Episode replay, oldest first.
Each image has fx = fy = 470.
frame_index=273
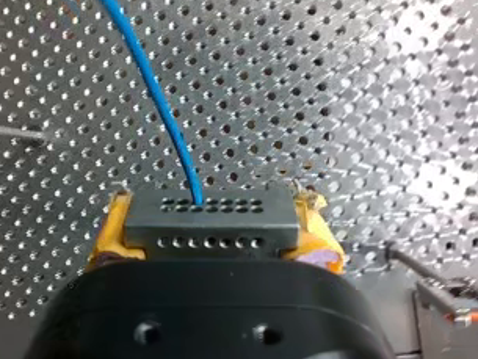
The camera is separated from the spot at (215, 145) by 389mm.
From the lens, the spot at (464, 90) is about 375mm away.
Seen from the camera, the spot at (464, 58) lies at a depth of 374mm.
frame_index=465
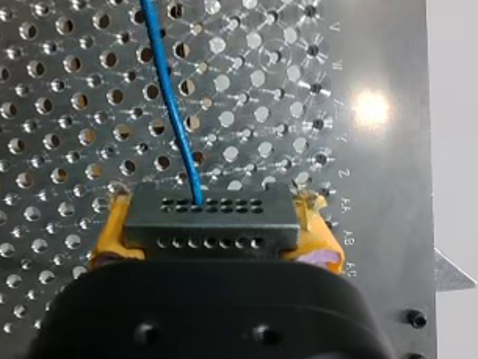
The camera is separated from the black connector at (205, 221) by 114mm.
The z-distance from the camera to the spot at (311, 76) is 262mm.
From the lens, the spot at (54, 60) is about 251mm away.
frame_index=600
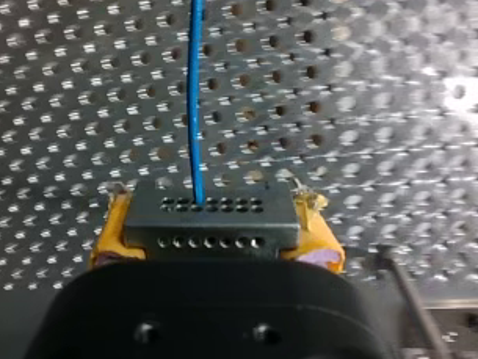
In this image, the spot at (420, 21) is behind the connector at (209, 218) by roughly 148mm.
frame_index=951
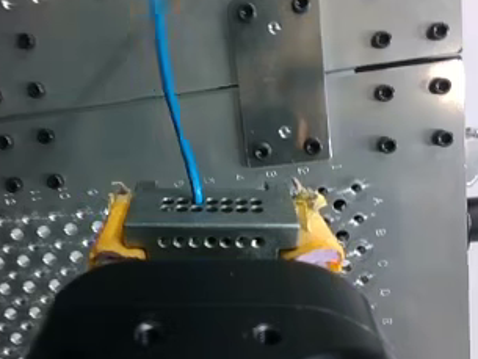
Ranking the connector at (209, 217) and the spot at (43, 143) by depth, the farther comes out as the spot at (43, 143).
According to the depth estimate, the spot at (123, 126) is 299mm from the camera.
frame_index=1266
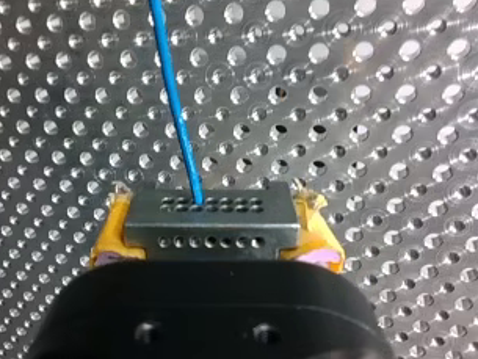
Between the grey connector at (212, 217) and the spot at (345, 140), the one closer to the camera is the grey connector at (212, 217).
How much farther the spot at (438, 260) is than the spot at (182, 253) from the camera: 143mm.
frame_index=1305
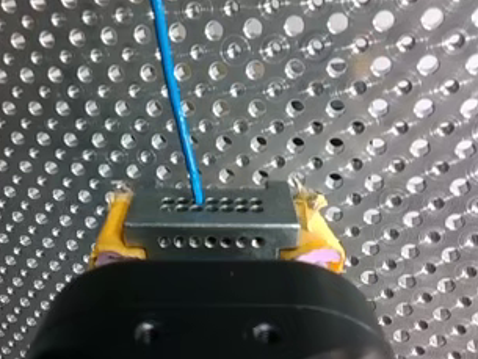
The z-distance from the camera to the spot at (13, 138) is 302mm.
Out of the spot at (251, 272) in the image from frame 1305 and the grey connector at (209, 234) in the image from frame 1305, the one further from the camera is the grey connector at (209, 234) in the image from frame 1305.
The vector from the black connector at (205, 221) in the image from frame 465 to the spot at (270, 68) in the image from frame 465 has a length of 164mm.
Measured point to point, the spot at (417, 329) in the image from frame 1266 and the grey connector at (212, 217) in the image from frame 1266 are 218mm apart.
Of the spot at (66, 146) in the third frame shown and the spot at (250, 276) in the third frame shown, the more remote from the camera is the spot at (66, 146) in the third frame shown.
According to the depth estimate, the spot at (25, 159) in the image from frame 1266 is 299mm from the camera.
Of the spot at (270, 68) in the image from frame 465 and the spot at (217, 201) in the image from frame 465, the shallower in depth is the spot at (217, 201) in the image from frame 465.
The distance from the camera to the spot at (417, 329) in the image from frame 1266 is 287mm.
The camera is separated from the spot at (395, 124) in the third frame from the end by 282mm.
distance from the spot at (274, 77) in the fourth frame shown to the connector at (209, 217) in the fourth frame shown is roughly 177mm
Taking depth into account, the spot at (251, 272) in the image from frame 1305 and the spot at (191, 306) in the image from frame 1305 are 14mm apart.
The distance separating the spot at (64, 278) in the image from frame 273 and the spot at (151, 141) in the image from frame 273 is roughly 140mm.
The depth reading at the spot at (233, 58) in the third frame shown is 280mm.
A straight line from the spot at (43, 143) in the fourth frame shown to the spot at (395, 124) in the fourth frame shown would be 221mm long.
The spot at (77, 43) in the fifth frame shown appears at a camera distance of 256mm.
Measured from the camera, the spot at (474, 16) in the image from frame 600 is 262mm away.
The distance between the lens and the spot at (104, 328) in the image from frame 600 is 72mm.
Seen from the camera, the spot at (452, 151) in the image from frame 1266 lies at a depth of 234mm.
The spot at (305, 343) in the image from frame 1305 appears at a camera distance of 71mm.
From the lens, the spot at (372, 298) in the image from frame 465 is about 292mm away.
